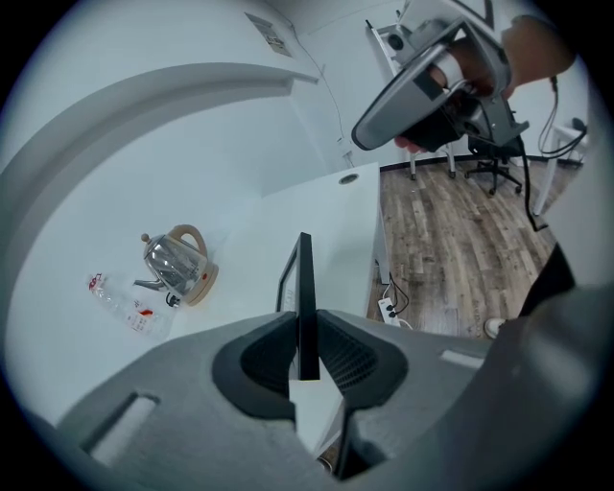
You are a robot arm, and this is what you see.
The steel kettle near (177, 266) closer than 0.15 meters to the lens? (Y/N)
N
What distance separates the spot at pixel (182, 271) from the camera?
0.322 meters
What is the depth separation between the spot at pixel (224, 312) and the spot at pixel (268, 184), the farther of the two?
0.531 meters
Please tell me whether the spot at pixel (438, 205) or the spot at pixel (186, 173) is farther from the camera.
the spot at pixel (438, 205)
